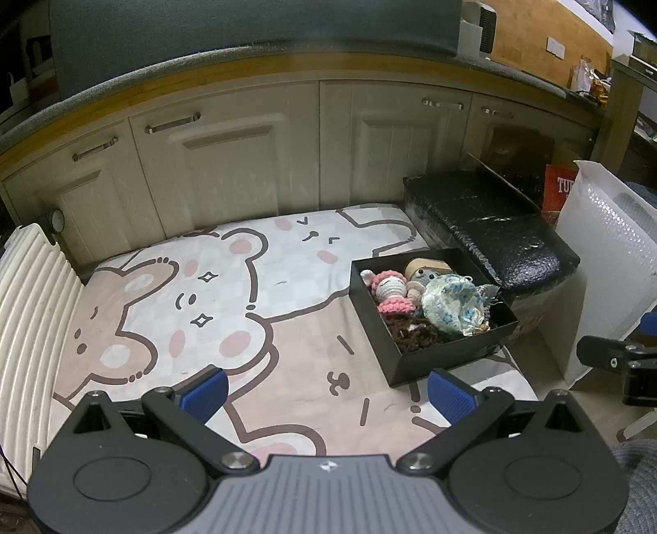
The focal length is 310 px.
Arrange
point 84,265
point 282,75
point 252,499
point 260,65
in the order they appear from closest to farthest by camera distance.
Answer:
point 252,499 → point 260,65 → point 282,75 → point 84,265

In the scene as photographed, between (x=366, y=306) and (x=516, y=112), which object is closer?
(x=366, y=306)

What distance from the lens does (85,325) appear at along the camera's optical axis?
446 mm

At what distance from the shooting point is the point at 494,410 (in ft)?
0.266

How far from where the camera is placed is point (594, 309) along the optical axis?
1.566 ft

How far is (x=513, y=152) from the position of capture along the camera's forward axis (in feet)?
2.160

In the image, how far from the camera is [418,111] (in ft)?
1.765

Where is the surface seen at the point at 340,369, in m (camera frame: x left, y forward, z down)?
(-0.013, 0.400, 0.089)

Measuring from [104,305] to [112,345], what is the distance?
0.372ft

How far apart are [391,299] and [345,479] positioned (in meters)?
0.366

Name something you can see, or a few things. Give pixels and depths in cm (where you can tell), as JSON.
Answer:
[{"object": "blue floral cloth pouch", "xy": [450, 304], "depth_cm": 38.9}, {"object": "bear-print mat", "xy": [205, 296], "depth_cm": 49.0}, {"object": "black open box", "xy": [444, 362]}, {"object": "white ribbed radiator", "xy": [33, 312]}, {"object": "black wrapped block", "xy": [489, 222], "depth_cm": 51.6}]

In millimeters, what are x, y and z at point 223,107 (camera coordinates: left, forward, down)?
(188, 438, -342)

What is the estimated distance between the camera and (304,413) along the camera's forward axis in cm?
35.8

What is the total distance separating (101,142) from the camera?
0.391 metres

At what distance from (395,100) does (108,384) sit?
0.719 m

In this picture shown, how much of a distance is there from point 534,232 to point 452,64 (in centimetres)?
37.2

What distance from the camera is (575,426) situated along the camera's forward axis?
0.220 ft

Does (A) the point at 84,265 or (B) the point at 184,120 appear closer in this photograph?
(B) the point at 184,120
